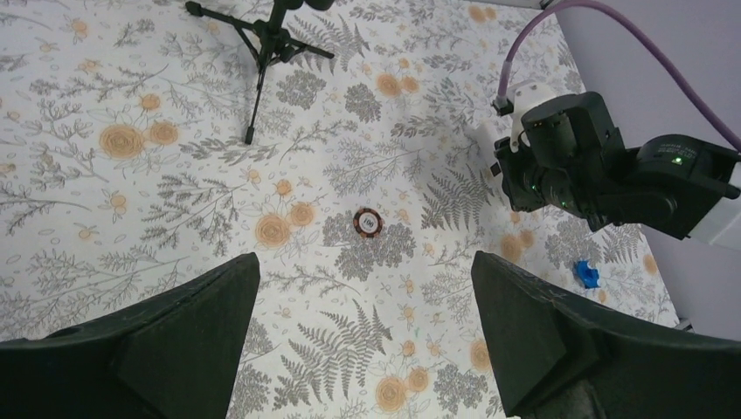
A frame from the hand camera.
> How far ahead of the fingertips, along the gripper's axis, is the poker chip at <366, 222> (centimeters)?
around 22.3 cm
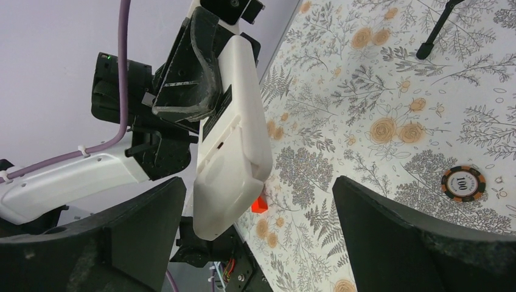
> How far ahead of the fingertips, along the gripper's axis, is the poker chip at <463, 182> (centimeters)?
around 7.3 cm
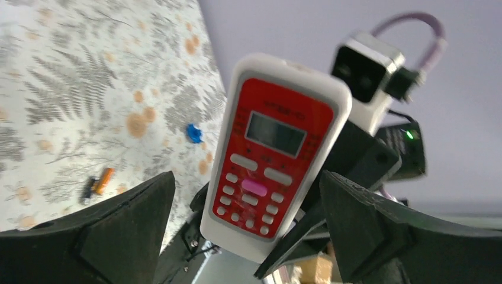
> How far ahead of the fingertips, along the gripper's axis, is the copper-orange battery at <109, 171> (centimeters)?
around 14.1 cm
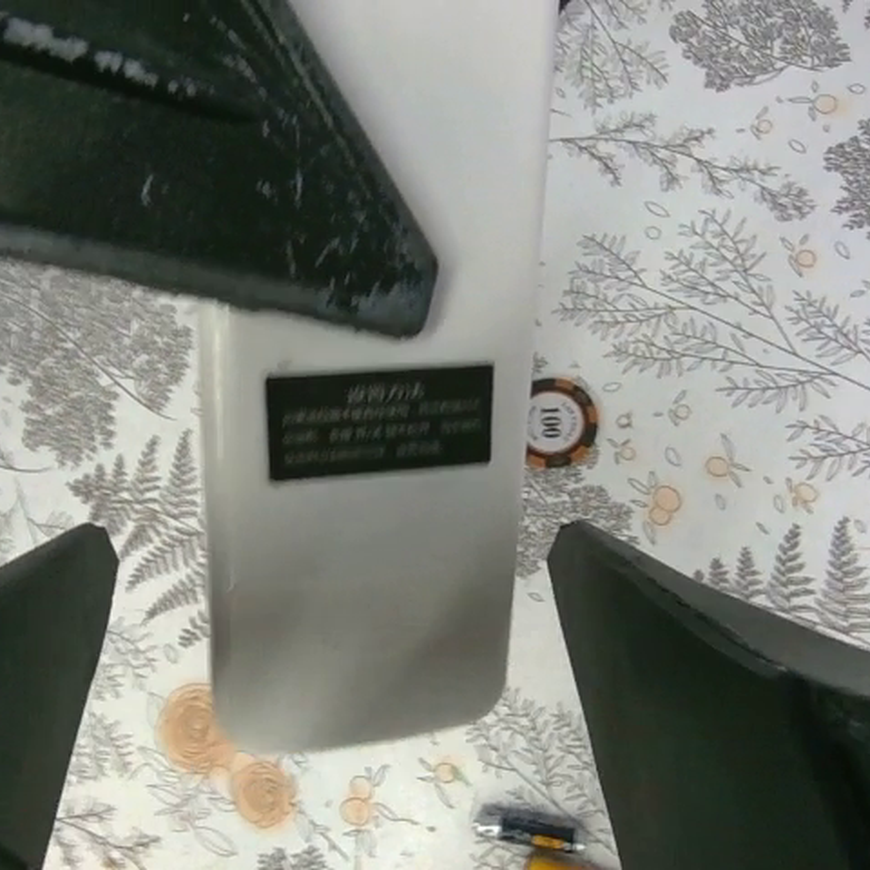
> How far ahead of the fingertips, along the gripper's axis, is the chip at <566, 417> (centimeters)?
around 14.4 cm
